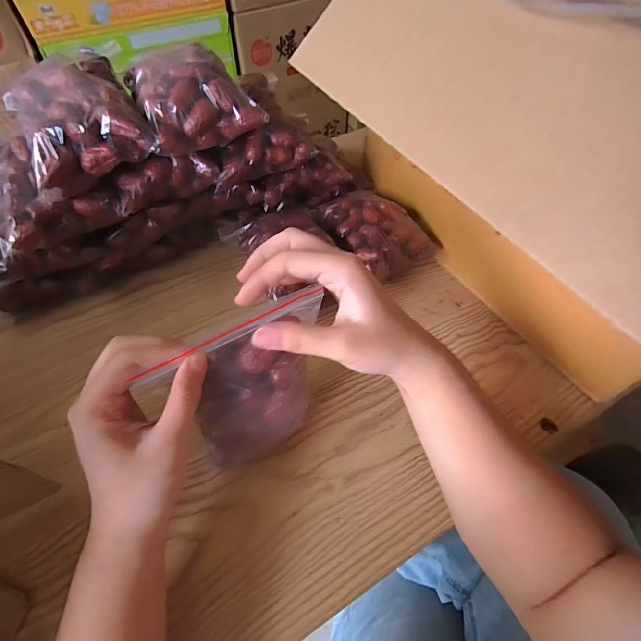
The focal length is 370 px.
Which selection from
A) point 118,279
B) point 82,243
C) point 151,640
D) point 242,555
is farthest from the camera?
point 118,279

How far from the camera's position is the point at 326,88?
1.246 feet

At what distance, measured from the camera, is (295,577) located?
30.8cm

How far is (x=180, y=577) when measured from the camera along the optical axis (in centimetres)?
30.4

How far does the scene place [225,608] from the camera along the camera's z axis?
0.972 ft

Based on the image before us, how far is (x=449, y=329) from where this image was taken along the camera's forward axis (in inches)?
17.30

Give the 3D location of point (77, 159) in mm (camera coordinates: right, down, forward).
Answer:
(-219, -145, 334)

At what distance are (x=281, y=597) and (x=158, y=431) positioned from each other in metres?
0.190

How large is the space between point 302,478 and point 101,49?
0.491 m

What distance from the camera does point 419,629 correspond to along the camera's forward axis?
1.375 feet

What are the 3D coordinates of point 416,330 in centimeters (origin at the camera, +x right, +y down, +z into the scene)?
(6.5, 0.7, 25.2)

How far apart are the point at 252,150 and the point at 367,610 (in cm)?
58.2

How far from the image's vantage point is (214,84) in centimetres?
35.0

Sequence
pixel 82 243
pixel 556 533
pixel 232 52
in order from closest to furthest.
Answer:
pixel 556 533
pixel 82 243
pixel 232 52

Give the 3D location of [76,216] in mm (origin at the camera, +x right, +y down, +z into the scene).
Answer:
(-243, -103, 370)

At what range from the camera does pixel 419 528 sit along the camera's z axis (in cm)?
32.4

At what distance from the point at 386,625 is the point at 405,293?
1.286ft

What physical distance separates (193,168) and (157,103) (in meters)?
0.071

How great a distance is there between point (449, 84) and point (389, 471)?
1.106 feet

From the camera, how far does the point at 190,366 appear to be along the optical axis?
0.236 metres

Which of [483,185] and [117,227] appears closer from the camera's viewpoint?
[483,185]

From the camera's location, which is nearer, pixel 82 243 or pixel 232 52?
pixel 82 243

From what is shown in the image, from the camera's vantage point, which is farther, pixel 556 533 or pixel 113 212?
pixel 113 212
